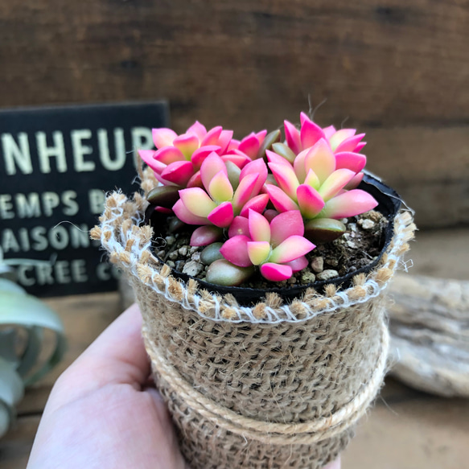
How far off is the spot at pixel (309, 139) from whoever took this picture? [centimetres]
approx. 19.8 centimetres
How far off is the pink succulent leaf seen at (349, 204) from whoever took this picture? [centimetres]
approx. 18.1 centimetres
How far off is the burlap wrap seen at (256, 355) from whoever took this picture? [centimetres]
approx. 18.8 centimetres
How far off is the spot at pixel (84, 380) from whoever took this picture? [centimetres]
approx. 24.5 centimetres
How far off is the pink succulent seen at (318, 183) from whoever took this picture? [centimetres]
approx. 18.4 centimetres
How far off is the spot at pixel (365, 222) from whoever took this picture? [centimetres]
approx. 20.0 centimetres
